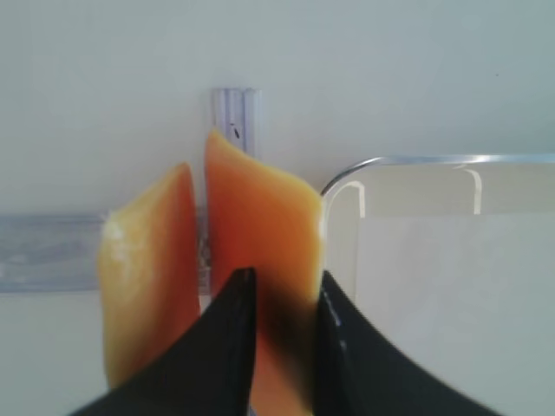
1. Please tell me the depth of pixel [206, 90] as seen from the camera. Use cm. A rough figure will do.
around 17 cm
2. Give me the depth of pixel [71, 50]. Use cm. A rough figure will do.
around 16 cm
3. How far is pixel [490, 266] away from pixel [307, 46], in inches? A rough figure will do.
around 5 in
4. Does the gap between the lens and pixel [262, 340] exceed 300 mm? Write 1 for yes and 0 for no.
0
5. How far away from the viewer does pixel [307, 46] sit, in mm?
around 167 mm
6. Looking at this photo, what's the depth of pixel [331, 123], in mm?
around 176 mm
